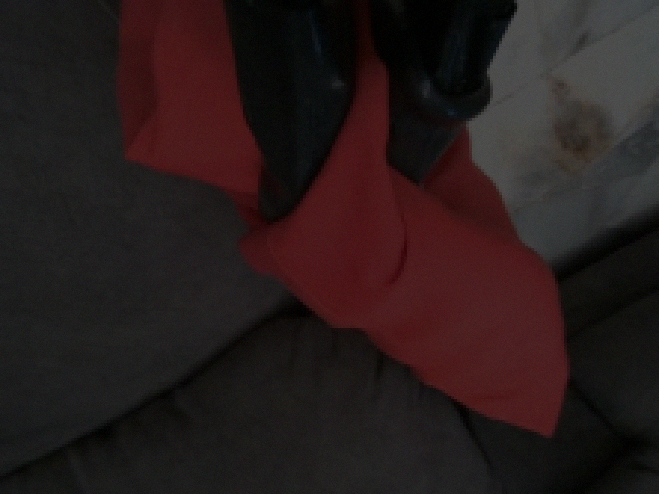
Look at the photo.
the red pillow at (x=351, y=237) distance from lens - 0.070 m
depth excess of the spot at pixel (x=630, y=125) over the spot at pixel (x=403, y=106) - 0.770 m
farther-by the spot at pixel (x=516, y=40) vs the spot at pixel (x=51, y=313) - 0.441 m
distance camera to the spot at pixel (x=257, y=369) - 0.272 m
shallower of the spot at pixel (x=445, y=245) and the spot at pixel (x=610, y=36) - The spot at pixel (x=445, y=245)
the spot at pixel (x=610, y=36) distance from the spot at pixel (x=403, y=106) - 0.874 m
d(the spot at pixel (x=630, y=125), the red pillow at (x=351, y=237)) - 1.009 m
